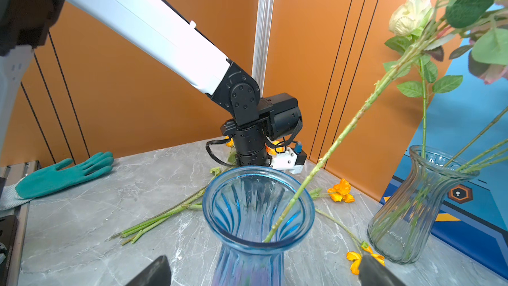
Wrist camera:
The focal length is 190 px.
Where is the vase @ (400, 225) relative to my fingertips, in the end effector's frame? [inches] 10.7 right; 7.9 down; 9.0 forward
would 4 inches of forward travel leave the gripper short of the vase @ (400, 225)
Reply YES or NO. YES.
